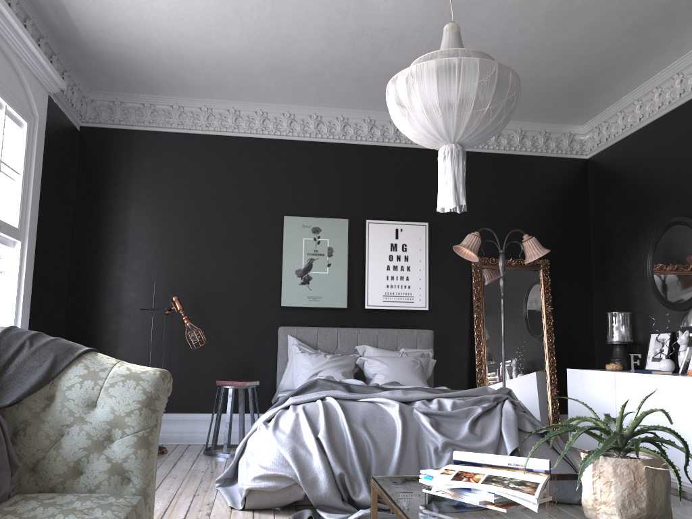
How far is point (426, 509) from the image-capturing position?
1.85 meters

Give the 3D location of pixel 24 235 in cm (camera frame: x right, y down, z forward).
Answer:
(-273, -31, 509)

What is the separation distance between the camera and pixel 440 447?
4.08 metres

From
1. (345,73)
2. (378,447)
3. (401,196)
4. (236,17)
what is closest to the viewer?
(378,447)

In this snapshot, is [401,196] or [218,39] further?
[401,196]

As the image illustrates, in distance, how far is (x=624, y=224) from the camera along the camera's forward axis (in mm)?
6836

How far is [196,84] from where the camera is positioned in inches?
258

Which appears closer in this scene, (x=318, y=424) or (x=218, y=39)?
(x=318, y=424)

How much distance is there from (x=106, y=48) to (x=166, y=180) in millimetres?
1564

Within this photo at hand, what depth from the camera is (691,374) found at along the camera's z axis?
4.78 metres

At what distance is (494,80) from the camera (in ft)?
10.5

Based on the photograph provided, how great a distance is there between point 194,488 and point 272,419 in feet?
2.52

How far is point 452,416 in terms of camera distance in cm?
428

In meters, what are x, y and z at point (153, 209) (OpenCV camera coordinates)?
(-2.19, -0.71, 6.82)

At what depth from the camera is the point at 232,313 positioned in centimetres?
679

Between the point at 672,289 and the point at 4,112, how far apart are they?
6.20 metres

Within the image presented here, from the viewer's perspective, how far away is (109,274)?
6661mm

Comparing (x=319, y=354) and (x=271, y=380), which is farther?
(x=271, y=380)

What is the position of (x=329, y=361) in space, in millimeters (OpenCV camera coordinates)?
(-171, 929, 6205)

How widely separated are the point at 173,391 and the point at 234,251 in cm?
169

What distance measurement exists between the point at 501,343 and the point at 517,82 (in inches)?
168

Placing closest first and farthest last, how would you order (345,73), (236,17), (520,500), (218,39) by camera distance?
(520,500) < (236,17) < (218,39) < (345,73)

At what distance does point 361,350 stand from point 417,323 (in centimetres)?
82
